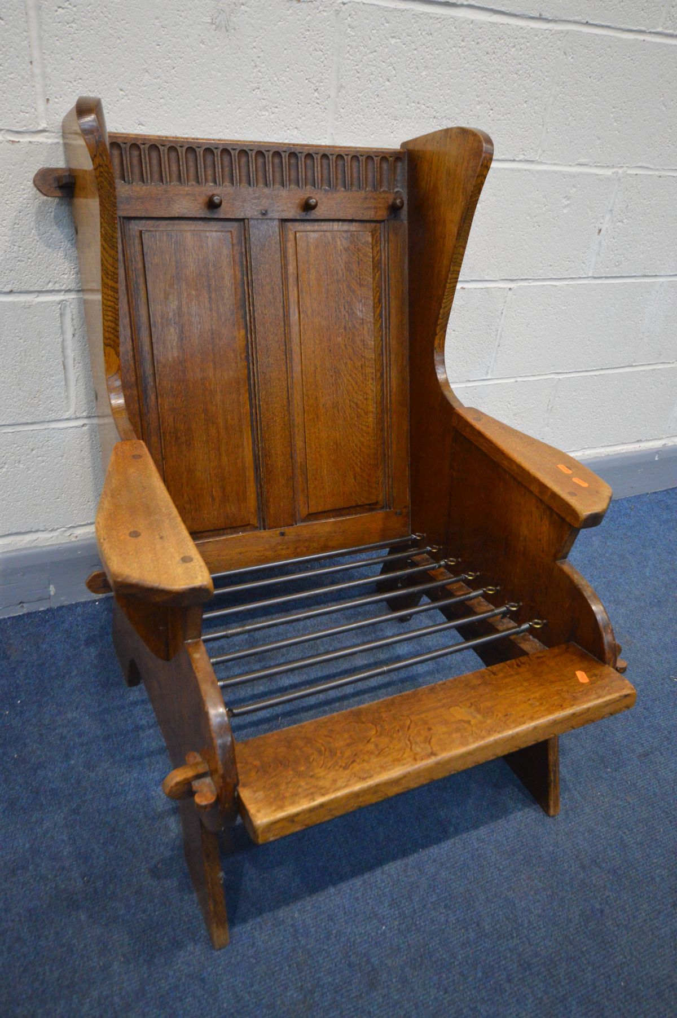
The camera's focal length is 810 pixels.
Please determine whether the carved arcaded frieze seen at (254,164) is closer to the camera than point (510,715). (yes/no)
no

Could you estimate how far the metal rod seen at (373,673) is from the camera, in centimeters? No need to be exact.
139 cm

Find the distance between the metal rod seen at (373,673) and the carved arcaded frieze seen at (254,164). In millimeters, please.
949 mm

